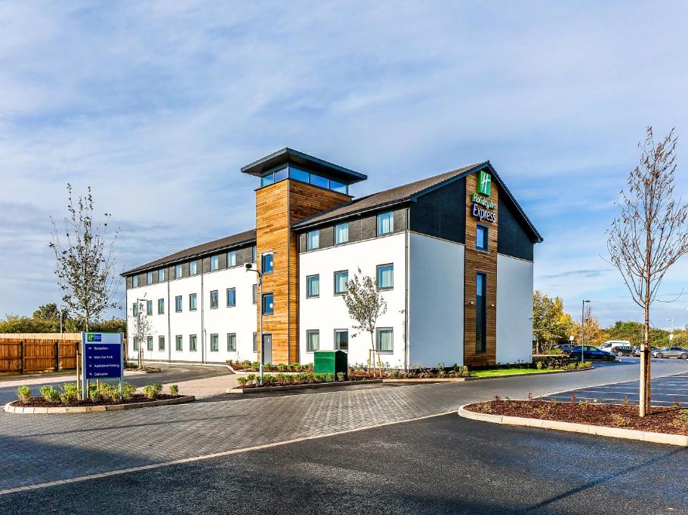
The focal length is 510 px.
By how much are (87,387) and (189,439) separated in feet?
23.5

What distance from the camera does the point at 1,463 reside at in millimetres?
8147

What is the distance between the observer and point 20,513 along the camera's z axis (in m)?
5.82

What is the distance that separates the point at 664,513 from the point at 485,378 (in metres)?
21.7

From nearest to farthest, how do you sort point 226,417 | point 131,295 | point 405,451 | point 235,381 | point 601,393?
point 405,451 → point 226,417 → point 601,393 → point 235,381 → point 131,295

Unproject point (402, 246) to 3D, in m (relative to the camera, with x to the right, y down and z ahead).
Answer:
(3.19, -0.62, 28.43)

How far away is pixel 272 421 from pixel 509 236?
93.4 ft

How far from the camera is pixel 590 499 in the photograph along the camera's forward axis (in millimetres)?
6456

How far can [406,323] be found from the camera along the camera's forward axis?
27918 millimetres

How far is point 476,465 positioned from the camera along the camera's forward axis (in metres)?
8.06

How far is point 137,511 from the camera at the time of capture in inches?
233

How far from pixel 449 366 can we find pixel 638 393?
512 inches

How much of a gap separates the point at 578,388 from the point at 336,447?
45.9 ft

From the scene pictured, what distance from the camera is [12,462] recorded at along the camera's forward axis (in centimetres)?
820

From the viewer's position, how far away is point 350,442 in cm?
991

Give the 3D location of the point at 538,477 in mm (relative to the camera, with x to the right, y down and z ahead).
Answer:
(2775, 3159, 7459)

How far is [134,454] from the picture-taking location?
8833 millimetres

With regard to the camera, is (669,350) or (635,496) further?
(669,350)

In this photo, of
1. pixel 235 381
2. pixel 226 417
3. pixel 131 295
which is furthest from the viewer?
pixel 131 295

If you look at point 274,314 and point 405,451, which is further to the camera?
point 274,314

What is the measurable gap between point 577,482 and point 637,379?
2081 centimetres

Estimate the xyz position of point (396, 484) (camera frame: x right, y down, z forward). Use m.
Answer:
(0.70, 3.07, 6.98)

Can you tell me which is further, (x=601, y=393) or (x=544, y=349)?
(x=544, y=349)
